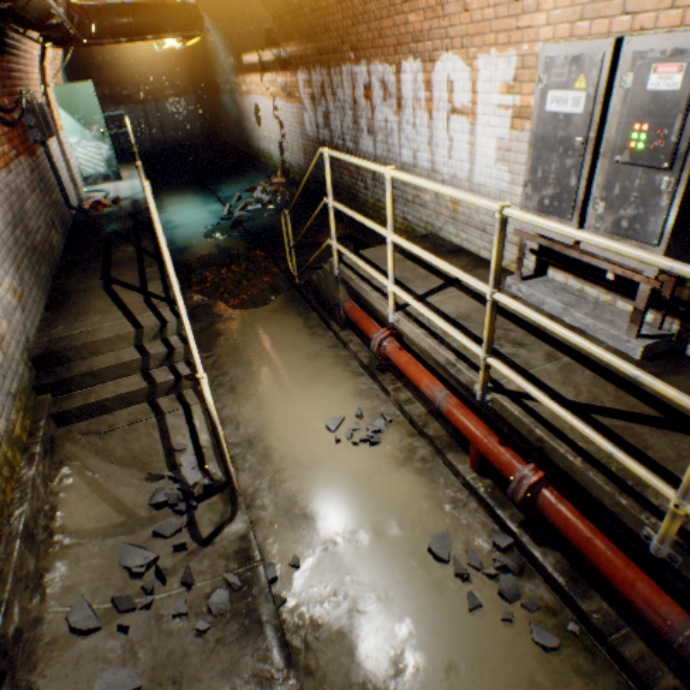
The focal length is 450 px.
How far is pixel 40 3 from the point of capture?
134 inches

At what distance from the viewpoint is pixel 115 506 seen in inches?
131

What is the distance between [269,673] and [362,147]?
6.44 m

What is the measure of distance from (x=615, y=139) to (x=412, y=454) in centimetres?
272

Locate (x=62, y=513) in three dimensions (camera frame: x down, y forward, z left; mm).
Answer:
(1205, 3099, 2019)

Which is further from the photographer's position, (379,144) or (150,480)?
(379,144)

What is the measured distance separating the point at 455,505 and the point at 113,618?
8.04ft

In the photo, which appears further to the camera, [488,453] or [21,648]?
[488,453]

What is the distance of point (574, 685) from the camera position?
101 inches

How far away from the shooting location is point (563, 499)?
2.92 m

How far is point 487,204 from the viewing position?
2.58 metres

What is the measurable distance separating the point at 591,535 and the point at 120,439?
351cm

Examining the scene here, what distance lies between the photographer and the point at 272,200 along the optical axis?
10169mm

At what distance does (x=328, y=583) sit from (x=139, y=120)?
17641 mm

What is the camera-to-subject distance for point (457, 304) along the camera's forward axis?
417cm

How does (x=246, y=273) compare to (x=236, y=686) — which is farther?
(x=246, y=273)

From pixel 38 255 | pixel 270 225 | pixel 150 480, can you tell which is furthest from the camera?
pixel 270 225

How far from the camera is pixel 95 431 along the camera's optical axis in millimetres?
3772

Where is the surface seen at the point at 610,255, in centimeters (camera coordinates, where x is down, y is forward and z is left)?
(-62, 327, -181)

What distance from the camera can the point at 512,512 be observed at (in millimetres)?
3337

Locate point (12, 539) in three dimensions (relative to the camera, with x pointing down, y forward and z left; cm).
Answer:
(120, 265, 206)

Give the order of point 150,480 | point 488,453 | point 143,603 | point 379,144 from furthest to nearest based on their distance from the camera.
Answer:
point 379,144 > point 150,480 > point 488,453 > point 143,603

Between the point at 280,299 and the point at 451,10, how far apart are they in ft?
13.1
